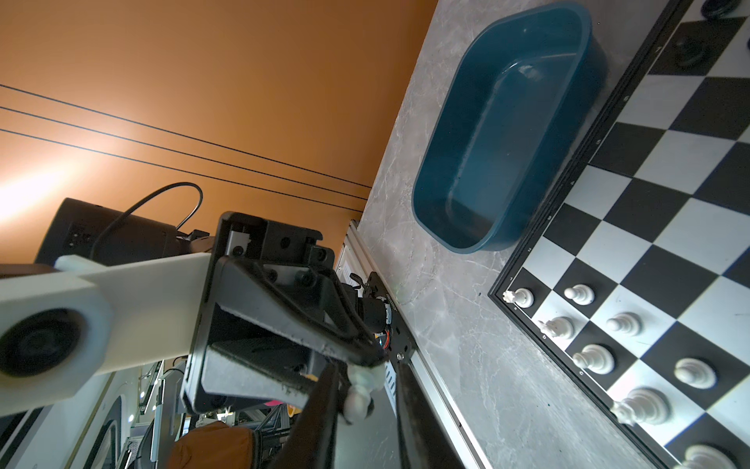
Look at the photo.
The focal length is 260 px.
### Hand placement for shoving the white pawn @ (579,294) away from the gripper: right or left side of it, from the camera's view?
Left

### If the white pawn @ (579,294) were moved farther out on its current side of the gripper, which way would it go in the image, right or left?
Right

